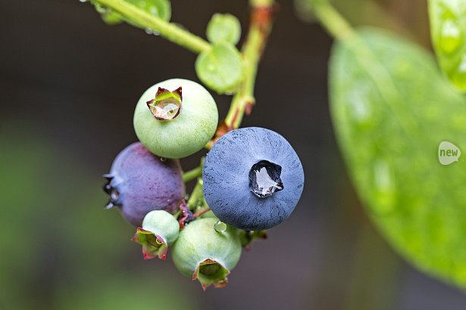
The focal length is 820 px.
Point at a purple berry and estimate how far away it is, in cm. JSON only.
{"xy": [143, 184], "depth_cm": 11.7}
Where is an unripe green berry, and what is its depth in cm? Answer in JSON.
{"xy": [175, 118], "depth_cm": 11.2}
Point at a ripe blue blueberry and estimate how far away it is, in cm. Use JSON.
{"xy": [252, 178], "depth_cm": 11.2}
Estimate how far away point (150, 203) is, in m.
0.118
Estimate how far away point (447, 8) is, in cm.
12.4
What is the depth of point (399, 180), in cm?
16.3
